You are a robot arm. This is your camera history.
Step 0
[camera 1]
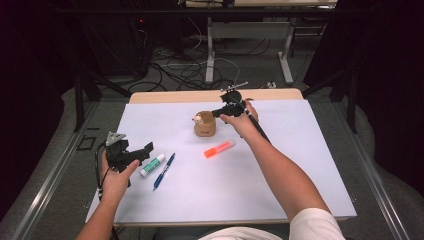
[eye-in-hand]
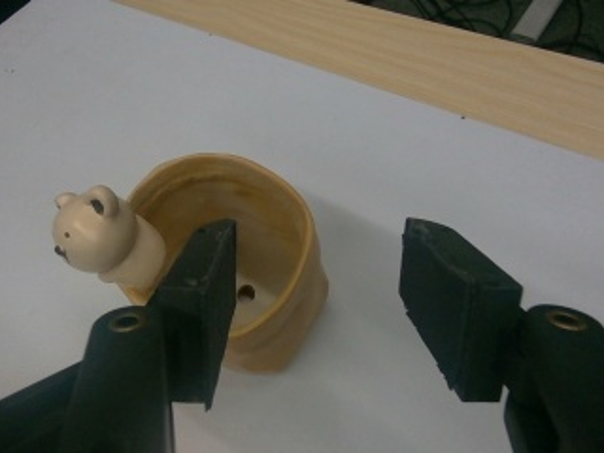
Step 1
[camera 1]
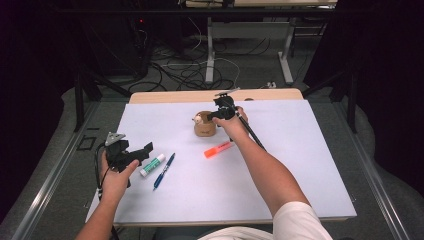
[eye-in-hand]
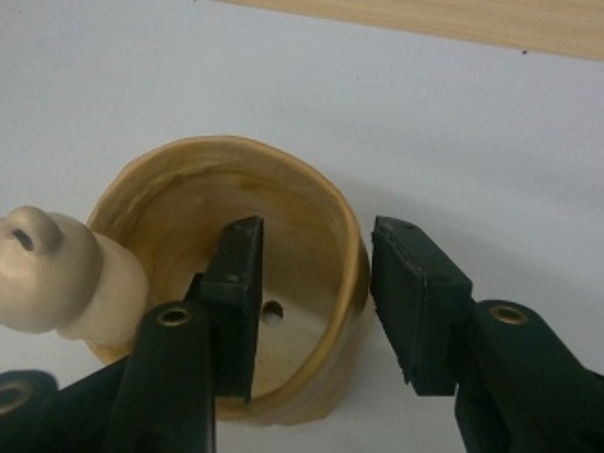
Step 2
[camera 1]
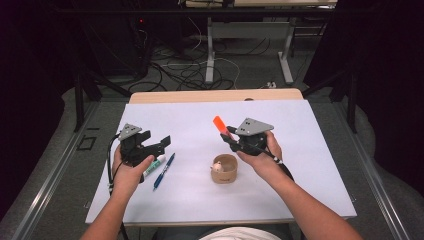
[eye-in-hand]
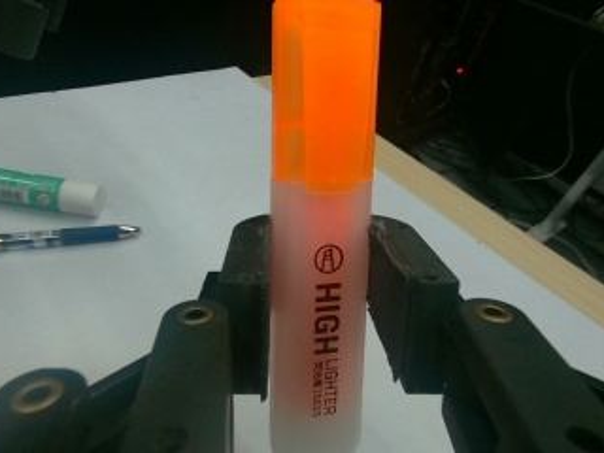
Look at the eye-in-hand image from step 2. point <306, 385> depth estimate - 91 mm
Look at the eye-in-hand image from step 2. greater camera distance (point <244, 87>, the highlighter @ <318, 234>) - Point <244, 87>
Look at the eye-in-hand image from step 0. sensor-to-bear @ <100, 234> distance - 118 mm
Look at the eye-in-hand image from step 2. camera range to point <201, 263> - 301 mm
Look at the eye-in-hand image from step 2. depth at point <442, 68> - 1727 mm
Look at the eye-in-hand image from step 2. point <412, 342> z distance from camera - 77 mm
